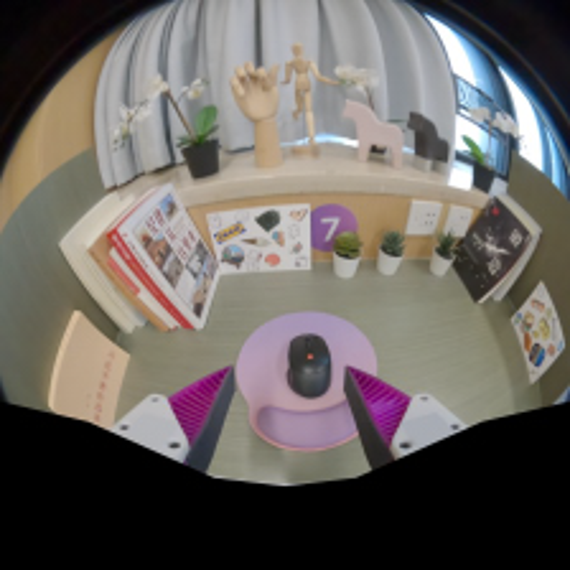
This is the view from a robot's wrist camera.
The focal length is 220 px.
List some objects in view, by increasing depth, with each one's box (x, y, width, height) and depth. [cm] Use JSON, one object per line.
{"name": "purple mouse pad", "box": [237, 313, 140, 137], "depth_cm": 26.4}
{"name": "beige notebook", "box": [89, 234, 81, 97], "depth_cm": 26.4}
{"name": "red and white book", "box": [107, 247, 74, 81], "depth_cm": 29.1}
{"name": "black computer mouse", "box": [288, 333, 43, 64], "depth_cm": 29.6}
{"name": "red and white book", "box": [107, 183, 112, 145], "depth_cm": 32.1}
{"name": "black horse figurine", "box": [407, 112, 41, 51], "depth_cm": 35.3}
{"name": "potted white orchid", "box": [112, 74, 107, 104], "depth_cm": 37.1}
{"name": "pink horse figurine", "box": [344, 99, 61, 69], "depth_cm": 37.9}
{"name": "small potted succulent", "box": [430, 232, 28, 45], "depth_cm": 42.7}
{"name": "small potted succulent", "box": [333, 232, 28, 45], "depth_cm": 43.2}
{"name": "small potted succulent", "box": [377, 232, 28, 43], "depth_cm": 43.6}
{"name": "sticker sheet", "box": [206, 204, 104, 71], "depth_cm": 46.2}

